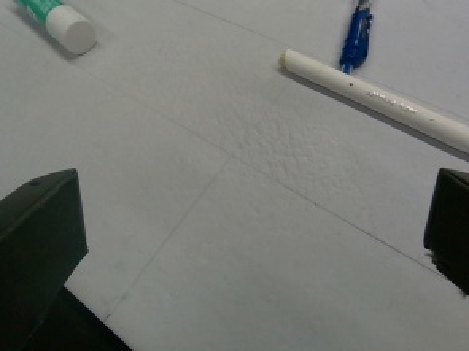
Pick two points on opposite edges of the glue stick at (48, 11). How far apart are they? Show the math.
Real span ≈ 2.1 cm
Endpoints: (39, 22), (58, 0)
Span in pixels = √((58 − 39)² + (22 − 0)²) = 29 px
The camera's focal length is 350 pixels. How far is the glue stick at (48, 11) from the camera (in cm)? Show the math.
Distance from the camera = focal length × real span / span in pixels = 350 × 2.1 / 29 = 25.3 cm
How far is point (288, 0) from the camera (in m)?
0.262
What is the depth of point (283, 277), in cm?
16.9
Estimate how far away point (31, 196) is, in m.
0.073
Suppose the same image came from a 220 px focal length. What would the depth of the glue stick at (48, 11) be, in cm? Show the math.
Distance from the camera = focal length × real span / span in pixels = 220 × 2.1 / 29 = 15.9 cm
